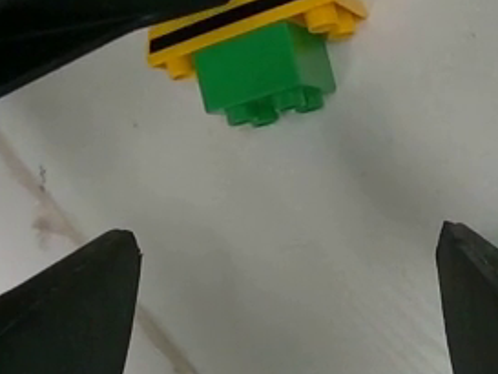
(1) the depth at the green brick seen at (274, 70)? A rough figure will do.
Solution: About 0.20 metres
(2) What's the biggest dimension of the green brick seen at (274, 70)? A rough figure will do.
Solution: About 0.04 metres
